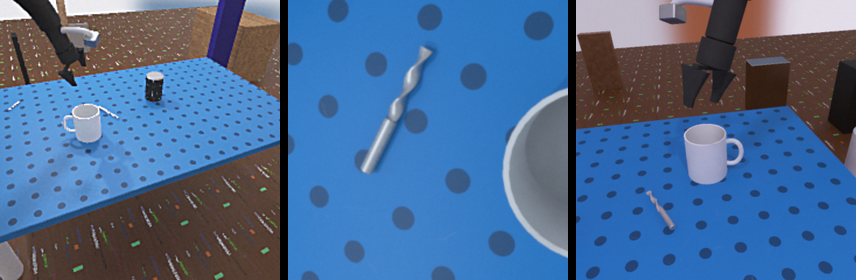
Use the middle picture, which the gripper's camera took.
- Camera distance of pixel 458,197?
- around 33.1 centimeters
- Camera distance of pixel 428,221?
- around 34.1 centimeters
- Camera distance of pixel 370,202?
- around 35.6 centimeters
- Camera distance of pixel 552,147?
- around 30.1 centimeters
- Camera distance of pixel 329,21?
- around 35.1 centimeters
